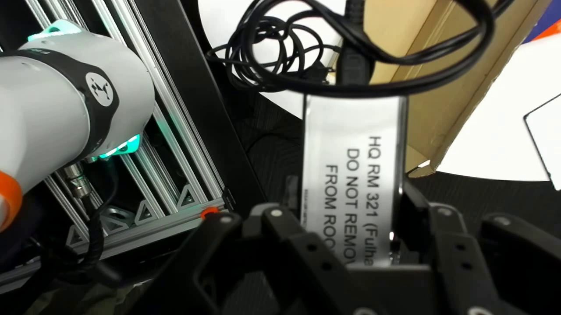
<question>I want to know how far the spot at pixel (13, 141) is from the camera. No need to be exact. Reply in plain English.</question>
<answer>Its depth is about 24 centimetres.</answer>
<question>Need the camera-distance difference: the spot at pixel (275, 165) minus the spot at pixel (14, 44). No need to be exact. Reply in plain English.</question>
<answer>102 centimetres behind.</answer>
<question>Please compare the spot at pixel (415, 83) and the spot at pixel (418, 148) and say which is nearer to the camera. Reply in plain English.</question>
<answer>Should be the spot at pixel (415, 83).</answer>
